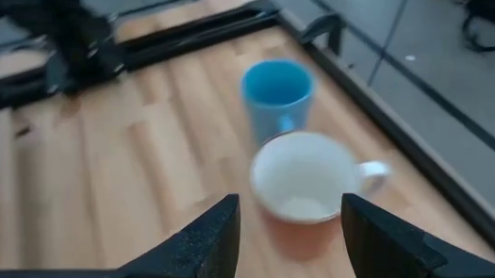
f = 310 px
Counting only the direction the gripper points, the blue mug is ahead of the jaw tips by 322 millimetres.
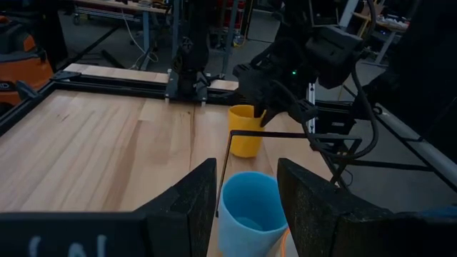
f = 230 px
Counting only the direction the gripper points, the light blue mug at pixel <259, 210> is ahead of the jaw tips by 183 millimetres.
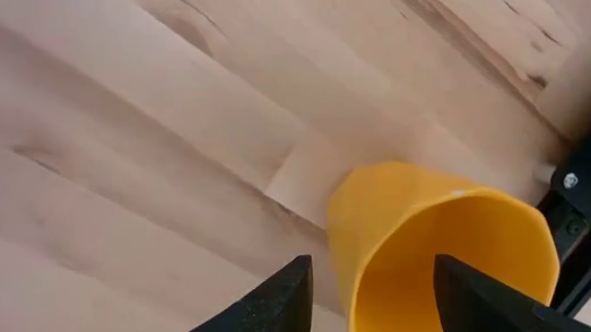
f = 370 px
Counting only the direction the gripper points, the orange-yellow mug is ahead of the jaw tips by 91 millimetres.
